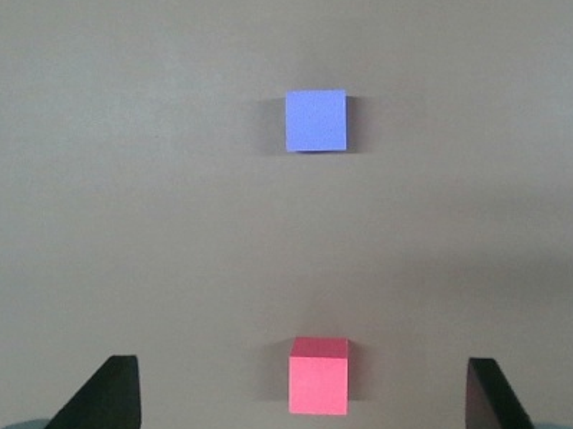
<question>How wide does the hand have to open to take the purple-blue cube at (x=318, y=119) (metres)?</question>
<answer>Approx. 0.063 m.</answer>
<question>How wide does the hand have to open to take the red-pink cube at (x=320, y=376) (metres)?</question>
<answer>Approx. 0.062 m.</answer>
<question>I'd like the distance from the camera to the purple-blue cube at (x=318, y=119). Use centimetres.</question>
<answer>Approx. 56.0 cm.</answer>
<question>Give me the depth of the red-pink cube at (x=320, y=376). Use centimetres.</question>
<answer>Approx. 58.1 cm.</answer>
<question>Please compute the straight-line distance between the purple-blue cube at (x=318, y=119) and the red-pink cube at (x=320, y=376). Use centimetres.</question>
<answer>Approx. 26.7 cm.</answer>
